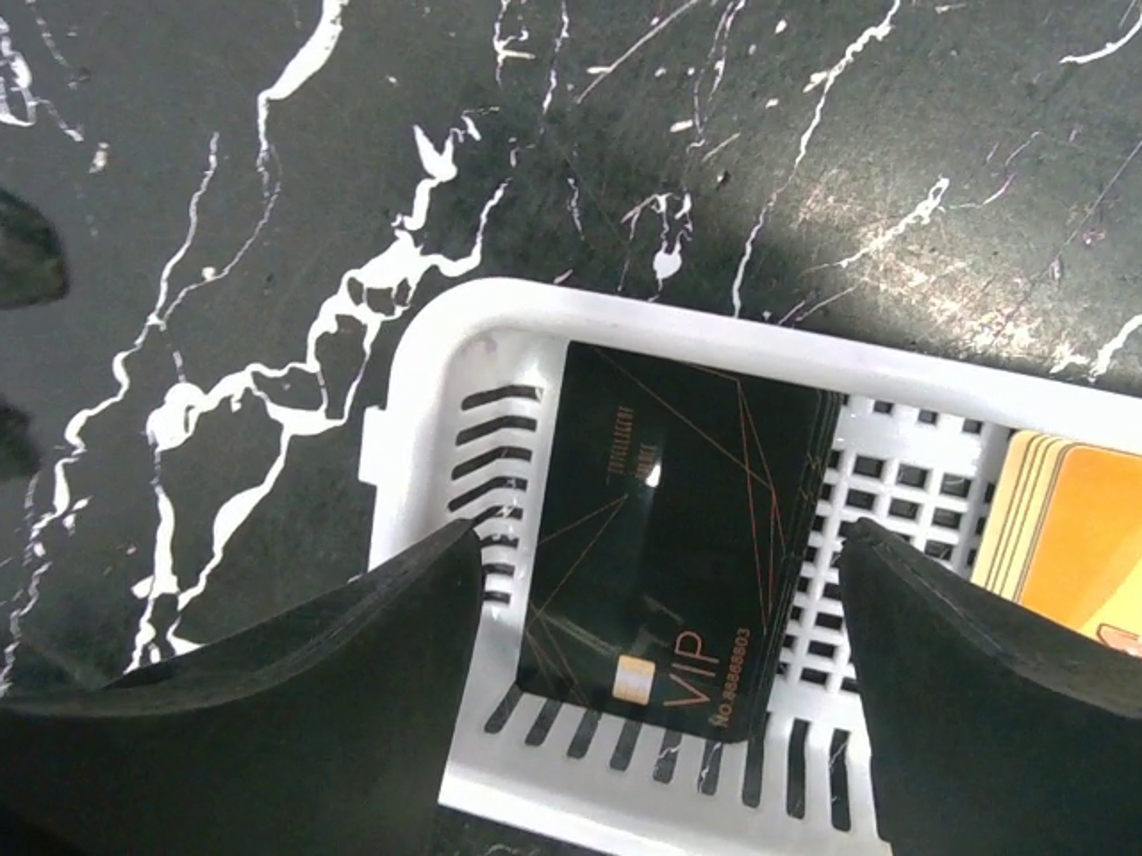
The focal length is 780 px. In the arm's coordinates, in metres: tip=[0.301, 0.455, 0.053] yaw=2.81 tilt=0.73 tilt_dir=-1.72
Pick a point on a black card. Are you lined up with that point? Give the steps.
Black card: at (691, 446)
Where the gripper would land if it went straight down: (672, 511)
Error right in the image ≈ 0.005 m
Error up in the image ≈ 0.014 m
Image right, in the arm's axes = (cos(yaw), sin(yaw)) = (cos(2.81), sin(2.81)) = (-0.946, 0.326)
Image up, in the arm's axes = (-sin(yaw), cos(yaw)) = (-0.326, -0.946)
Move = error right × image right + error up × image up = 0.005 × (-0.946, 0.326) + 0.014 × (-0.326, -0.946) = (-0.009, -0.012) m
Goal = tip + move = (0.301, 0.455) + (-0.009, -0.012) = (0.292, 0.443) m
Length of the move = √((-0.009)² + (-0.012)²) = 0.015 m
Lined up (within 0.02 m)? 0.015 < 0.02, so yes
